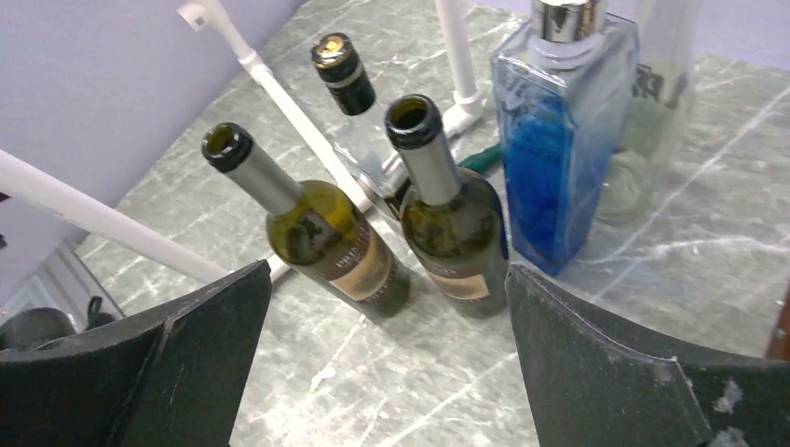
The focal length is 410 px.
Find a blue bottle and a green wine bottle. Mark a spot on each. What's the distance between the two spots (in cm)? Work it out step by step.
Blue bottle: at (564, 64), depth ~ 20.0 cm
Green wine bottle: at (324, 239), depth ~ 29.9 cm
Offset across the image ~ 16.6 cm
Depth offset = 29.9 - 20.0 = 9.9 cm
Total distance = sqrt(offset across the image**2 + depth offset**2) = sqrt(16.6**2 + 9.9**2) = 19.3 cm
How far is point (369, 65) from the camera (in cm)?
65.8
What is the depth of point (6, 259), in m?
0.626
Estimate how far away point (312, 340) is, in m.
0.476
